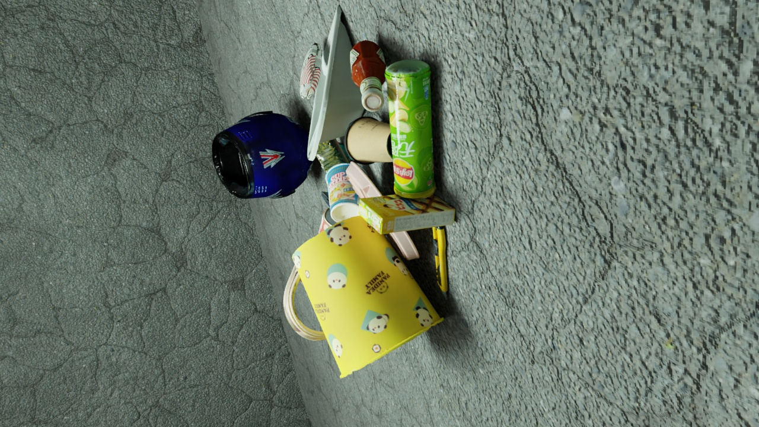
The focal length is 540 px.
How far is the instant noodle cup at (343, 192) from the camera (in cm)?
119.2
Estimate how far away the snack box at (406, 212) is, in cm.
90.8
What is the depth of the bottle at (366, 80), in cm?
90.0
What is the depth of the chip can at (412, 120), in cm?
88.0
